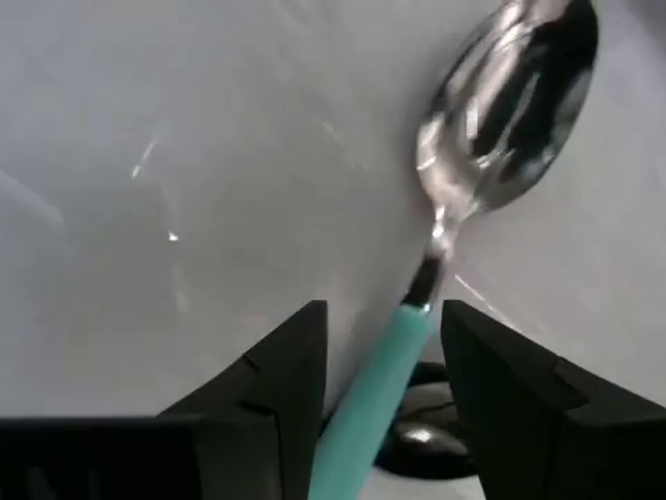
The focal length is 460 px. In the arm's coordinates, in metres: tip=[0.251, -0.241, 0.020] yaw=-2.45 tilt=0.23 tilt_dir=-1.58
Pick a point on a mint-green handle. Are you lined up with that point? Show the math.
Mint-green handle: pixel (350, 442)
Going straight down, the gripper lands at: (372, 290)
Gap right in the image ≈ -0.009 m
Gap up in the image ≈ -0.041 m
Image right, in the arm's axes = (cos(yaw), sin(yaw)) = (cos(-2.45), sin(-2.45)) = (-0.770, -0.638)
Image up, in the arm's axes = (-sin(yaw), cos(yaw)) = (0.638, -0.770)
Move = gap right · image right + gap up · image up = -0.009 · (-0.770, -0.638) + (-0.041) · (0.638, -0.770) = (-0.019, 0.037) m
Goal = tip + move = (0.251, -0.241) + (-0.019, 0.037) = (0.232, -0.204) m
Distance to move = √((-0.019)² + 0.037²) = 0.042 m
Lined up (within 0.02 m)? 0.042 ≥ 0.02, so no
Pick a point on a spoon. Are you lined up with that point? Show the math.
Spoon: pixel (508, 102)
Going straight down, the gripper lands at: (372, 290)
Gap right in the image ≈ 0.038 m
Gap up in the image ≈ 0.055 m
Image right, in the arm's axes = (cos(yaw), sin(yaw)) = (cos(-2.45), sin(-2.45)) = (-0.770, -0.638)
Image up, in the arm's axes = (-sin(yaw), cos(yaw)) = (0.638, -0.770)
Move = gap right · image right + gap up · image up = 0.038 · (-0.770, -0.638) + 0.055 · (0.638, -0.770) = (0.006, -0.067) m
Goal = tip + move = (0.251, -0.241) + (0.006, -0.067) = (0.257, -0.308) m
Distance to move = √(0.006² + (-0.067)²) = 0.067 m
Lined up (within 0.02 m)? 0.067 ≥ 0.02, so no
